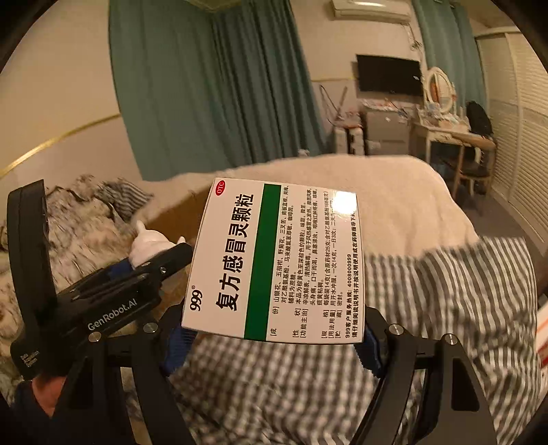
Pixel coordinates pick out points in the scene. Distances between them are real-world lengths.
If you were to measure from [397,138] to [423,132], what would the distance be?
30.4cm

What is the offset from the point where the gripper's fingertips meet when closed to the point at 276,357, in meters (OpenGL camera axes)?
(0.002, -0.156, -0.147)

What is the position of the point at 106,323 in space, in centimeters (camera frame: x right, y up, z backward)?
(-8.1, -4.6, -7.0)

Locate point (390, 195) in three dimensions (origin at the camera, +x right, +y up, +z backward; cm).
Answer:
(31.7, 9.2, -51.0)

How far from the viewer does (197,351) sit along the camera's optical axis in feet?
0.986

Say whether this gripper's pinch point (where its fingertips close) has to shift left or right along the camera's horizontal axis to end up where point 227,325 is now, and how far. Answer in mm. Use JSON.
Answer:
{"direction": "left", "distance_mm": 19}

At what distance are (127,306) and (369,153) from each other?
6.935 ft

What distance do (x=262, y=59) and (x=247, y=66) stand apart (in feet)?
0.637

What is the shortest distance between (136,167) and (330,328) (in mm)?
1312

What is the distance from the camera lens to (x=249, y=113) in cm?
226.3

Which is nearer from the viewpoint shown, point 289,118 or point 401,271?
point 401,271

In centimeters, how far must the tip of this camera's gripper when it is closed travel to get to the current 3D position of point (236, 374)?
22.8

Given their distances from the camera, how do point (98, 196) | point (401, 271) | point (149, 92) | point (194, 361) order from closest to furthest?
point (194, 361)
point (401, 271)
point (98, 196)
point (149, 92)

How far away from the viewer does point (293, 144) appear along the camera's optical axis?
2374 millimetres

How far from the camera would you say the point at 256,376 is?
0.254 m

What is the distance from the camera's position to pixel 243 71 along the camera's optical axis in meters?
1.965

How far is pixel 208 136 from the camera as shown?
1.768 m

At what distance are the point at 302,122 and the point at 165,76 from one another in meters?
1.527

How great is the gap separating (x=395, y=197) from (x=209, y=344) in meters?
0.559

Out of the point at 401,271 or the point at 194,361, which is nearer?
the point at 194,361

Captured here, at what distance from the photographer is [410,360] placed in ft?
0.168

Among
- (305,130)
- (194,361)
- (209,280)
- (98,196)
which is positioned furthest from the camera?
(305,130)

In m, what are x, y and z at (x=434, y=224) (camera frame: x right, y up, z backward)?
(0.407, 0.013, -0.425)

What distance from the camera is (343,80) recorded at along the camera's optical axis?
5.761 feet

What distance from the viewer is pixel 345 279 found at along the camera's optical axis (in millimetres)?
83

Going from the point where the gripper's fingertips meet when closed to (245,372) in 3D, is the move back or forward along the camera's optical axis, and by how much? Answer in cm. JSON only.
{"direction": "forward", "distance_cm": 13.2}

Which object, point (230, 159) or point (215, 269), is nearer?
point (215, 269)
